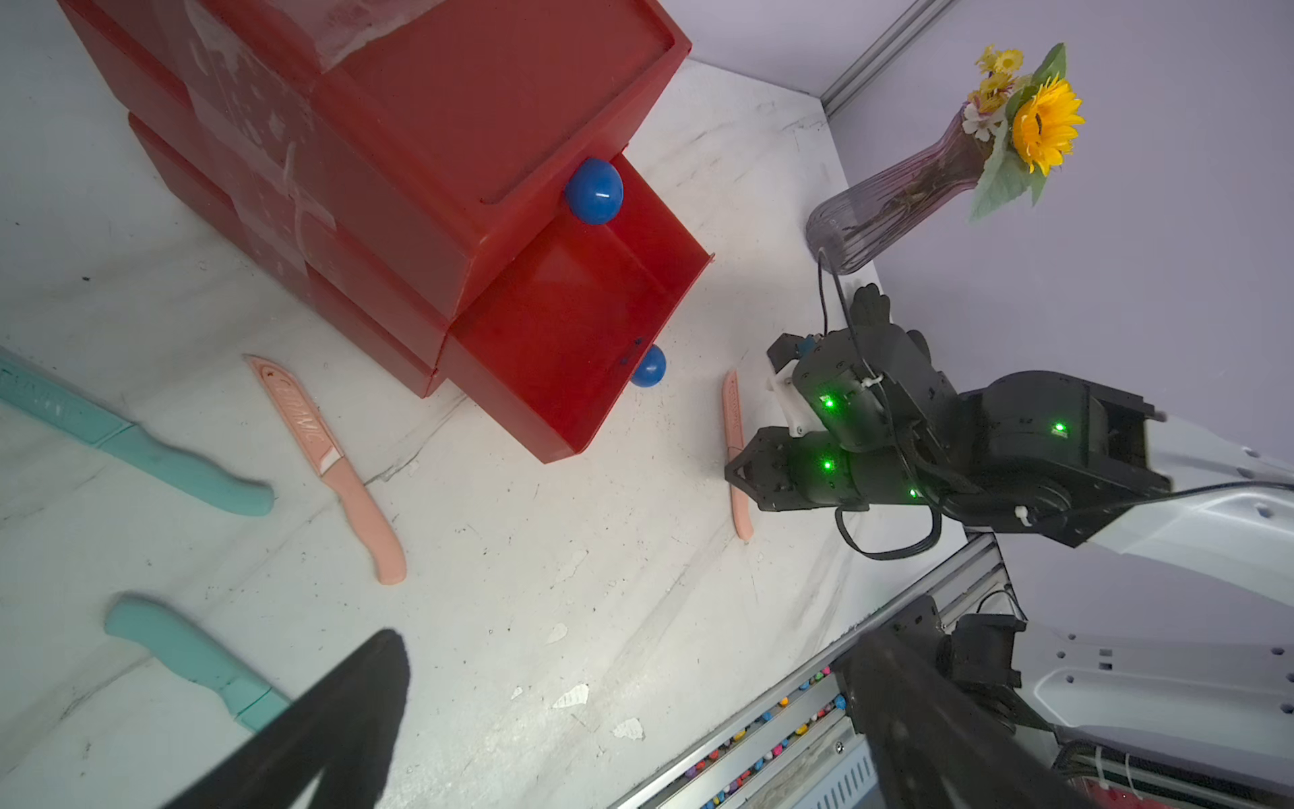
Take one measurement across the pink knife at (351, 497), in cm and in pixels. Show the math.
True span ~ 16.5 cm
Opposite edges: (270, 362), (401, 581)
Span in the image = sqrt((401 - 270)**2 + (581 - 362)**2) = 255 px
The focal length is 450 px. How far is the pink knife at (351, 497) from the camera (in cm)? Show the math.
Depth = focal length * true span / span in the image = 450 * 16.5 / 255 = 29.1 cm
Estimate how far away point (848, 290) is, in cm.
67.4
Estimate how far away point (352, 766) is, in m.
0.080
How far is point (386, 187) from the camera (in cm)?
16.4
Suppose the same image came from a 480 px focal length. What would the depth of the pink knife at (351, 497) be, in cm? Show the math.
Depth = focal length * true span / span in the image = 480 * 16.5 / 255 = 31.1 cm
